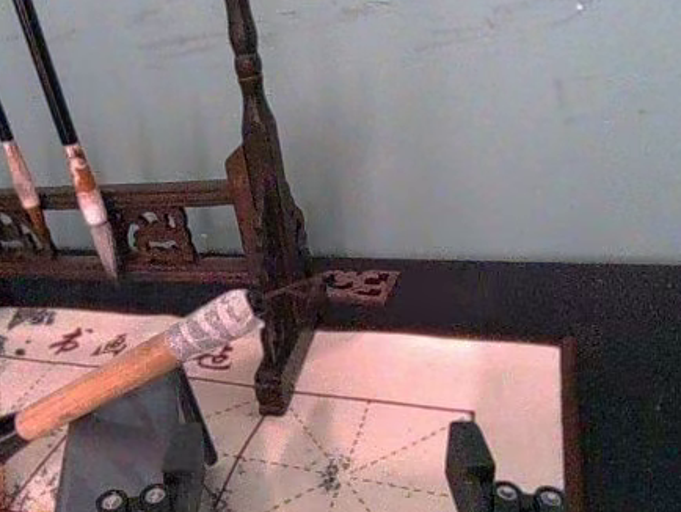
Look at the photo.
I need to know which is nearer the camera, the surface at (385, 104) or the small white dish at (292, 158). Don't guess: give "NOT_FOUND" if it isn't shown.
NOT_FOUND
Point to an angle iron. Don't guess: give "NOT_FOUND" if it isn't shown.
NOT_FOUND
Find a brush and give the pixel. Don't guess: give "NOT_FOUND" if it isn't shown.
(99, 388)
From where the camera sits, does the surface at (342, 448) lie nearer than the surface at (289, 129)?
yes
